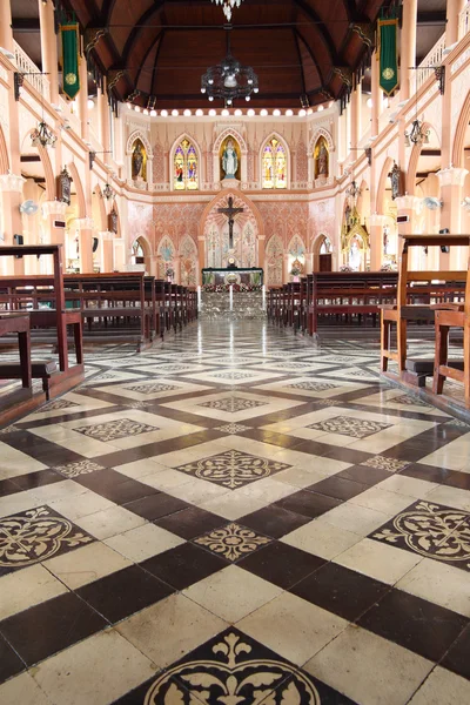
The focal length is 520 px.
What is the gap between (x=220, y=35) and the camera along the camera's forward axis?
23.6 metres

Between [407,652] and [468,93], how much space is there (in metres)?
12.9

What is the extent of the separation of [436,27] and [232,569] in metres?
20.5

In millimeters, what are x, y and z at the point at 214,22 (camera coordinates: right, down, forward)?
(-900, -14426, 22891)

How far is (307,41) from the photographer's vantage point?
23.5 m

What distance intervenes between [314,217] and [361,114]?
530 cm

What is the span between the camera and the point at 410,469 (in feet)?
7.89

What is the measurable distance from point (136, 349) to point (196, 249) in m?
18.5

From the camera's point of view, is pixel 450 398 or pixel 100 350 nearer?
pixel 450 398

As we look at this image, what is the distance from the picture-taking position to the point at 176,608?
1388mm

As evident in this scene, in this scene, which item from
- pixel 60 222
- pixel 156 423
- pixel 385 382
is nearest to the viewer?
pixel 156 423

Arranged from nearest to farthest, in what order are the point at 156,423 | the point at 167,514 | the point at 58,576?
1. the point at 58,576
2. the point at 167,514
3. the point at 156,423

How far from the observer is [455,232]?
1222 cm

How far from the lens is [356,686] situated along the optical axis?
3.63 feet

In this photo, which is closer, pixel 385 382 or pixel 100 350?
pixel 385 382

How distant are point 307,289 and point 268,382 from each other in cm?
427

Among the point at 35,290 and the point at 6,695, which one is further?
the point at 35,290

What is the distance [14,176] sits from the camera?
12.1 meters

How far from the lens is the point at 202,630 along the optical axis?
1296 millimetres

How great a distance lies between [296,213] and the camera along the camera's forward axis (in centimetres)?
2562

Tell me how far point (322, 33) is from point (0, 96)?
14.6 meters

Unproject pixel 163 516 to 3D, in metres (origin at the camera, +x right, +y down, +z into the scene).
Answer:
(-0.26, 0.61, 1.94)

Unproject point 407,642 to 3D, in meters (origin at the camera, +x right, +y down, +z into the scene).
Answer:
(0.41, 0.69, 1.25)
